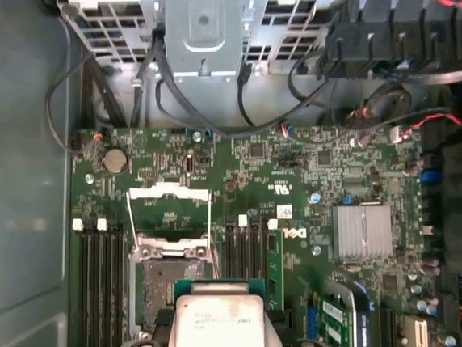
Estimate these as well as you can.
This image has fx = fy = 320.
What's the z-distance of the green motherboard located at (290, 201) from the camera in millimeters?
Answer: roughly 274 mm
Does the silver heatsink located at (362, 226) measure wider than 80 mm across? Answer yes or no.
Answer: no
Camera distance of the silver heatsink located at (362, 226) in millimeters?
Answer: roughly 261 mm
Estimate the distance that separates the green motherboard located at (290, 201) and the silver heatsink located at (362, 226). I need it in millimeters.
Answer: roughly 61 mm
